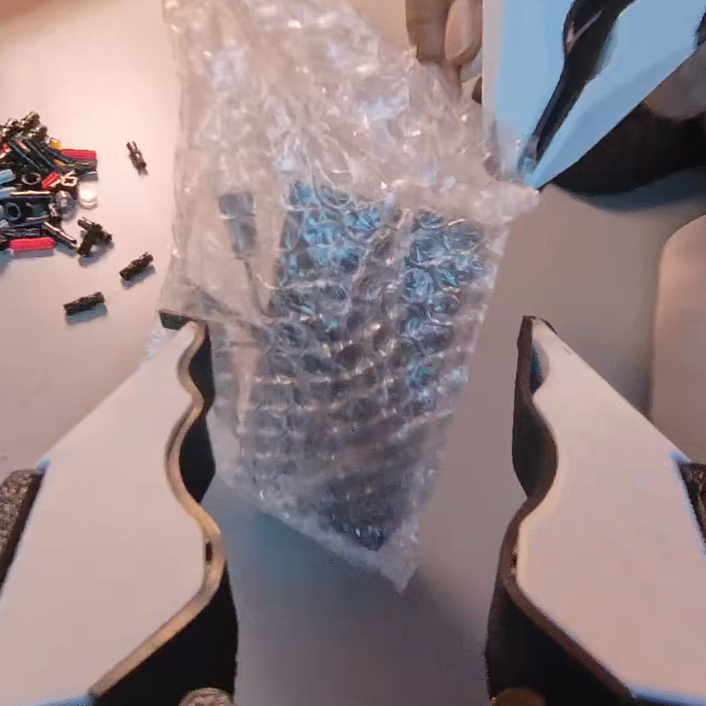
The distance between the lens and the surface at (276, 571) is 8 inches.
The photo places the surface at (196, 420) at a depth of 4 inches.
From the camera's viewpoint, the closer of the surface at (6, 698) and the surface at (313, 439) is the surface at (6, 698).
The 3D distance between the surface at (671, 49) and the surface at (65, 12) comes to 14 inches.
A string stretched from the surface at (63, 665) to the surface at (313, 439) would measure 4 inches.
Between the surface at (671, 49) and the surface at (63, 665), the one closer to the camera is the surface at (63, 665).
The photo places the surface at (65, 12) at a depth of 15 inches.
